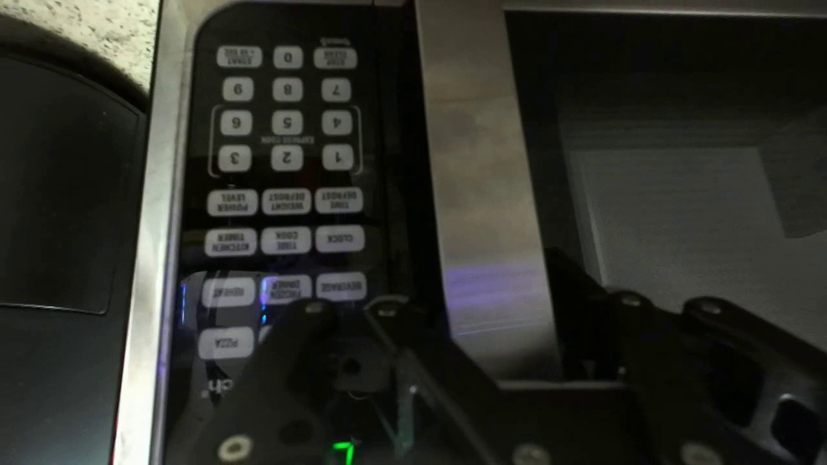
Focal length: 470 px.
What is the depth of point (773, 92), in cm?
22.7
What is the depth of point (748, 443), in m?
0.07
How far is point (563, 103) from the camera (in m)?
0.21
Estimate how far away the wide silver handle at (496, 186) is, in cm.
14.9
